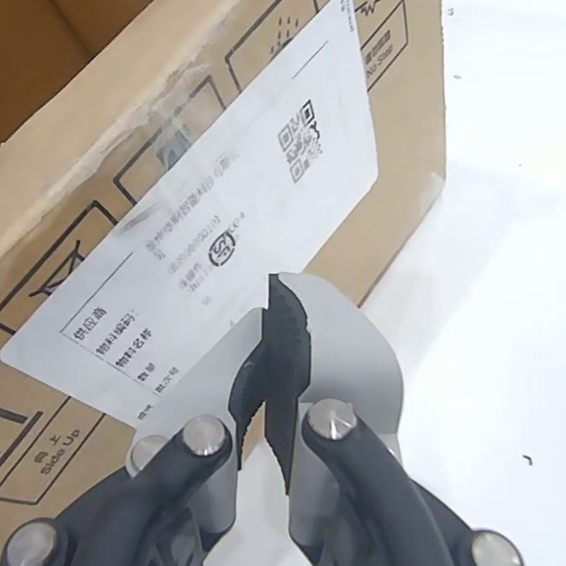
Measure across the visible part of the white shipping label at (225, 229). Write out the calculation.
Physical size: about 12.9 cm
Endpoints: (69, 395), (365, 82)
Apparent size = sqrt((365 - 69)^2 + (395 - 82)^2) = 431 px
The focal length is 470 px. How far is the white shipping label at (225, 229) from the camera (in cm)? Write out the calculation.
Depth = focal length * physical size / apparent size = 470 * 12.9 / 431 = 14.1 cm
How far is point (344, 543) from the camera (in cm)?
7.8
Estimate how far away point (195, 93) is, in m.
0.10
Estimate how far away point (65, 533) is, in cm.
7.1
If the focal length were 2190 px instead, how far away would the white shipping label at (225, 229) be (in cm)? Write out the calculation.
Depth = focal length * physical size / apparent size = 2190 * 12.9 / 431 = 65.5 cm
